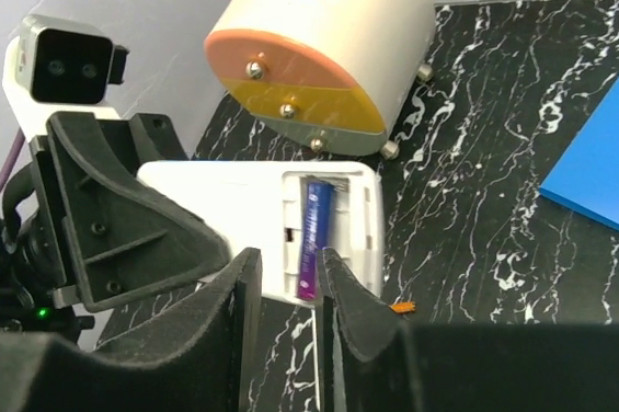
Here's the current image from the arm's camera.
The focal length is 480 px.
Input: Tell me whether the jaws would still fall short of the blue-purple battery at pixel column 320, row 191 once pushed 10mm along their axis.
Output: Yes.
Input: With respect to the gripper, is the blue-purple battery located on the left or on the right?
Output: right
